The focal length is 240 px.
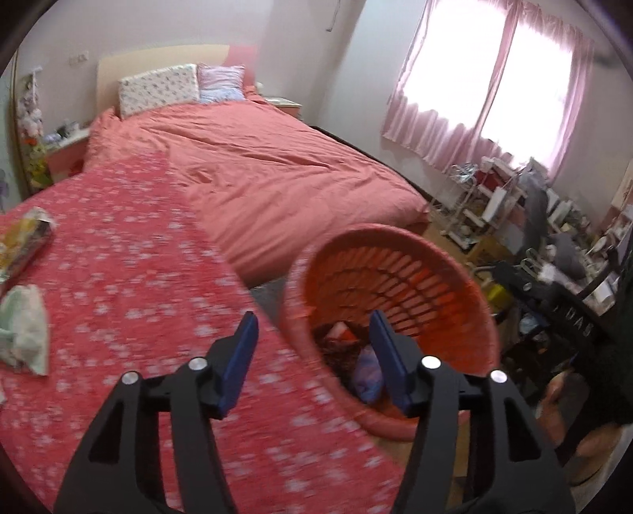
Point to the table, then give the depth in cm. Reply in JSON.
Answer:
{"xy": [131, 285], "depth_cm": 16.4}

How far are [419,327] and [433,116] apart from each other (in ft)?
7.141

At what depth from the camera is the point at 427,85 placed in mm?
1668

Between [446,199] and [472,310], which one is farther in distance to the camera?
[446,199]

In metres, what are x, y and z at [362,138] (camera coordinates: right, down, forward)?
(0.523, -1.361, 2.486)

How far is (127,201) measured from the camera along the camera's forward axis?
0.762 feet

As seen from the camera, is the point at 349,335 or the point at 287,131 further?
the point at 287,131

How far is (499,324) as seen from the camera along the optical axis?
0.967 m

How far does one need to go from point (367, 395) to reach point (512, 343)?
30.99 inches

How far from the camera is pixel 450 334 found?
0.305 metres

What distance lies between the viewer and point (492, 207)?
1.355 metres

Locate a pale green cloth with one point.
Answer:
(26, 328)

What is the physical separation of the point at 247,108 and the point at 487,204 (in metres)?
1.960

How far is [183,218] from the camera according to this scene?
23.5 cm

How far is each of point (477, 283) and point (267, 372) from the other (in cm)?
177.2

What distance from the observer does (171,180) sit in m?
0.281

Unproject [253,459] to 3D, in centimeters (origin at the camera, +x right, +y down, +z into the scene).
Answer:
(-3.8, 12.2, 10.7)

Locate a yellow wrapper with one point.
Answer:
(24, 237)

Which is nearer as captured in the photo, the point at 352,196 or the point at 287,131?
the point at 352,196

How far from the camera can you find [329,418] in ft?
0.451
